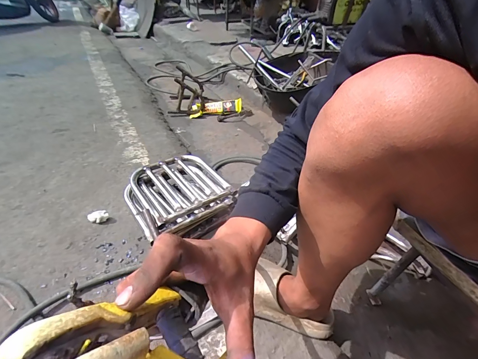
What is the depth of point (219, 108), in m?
1.49
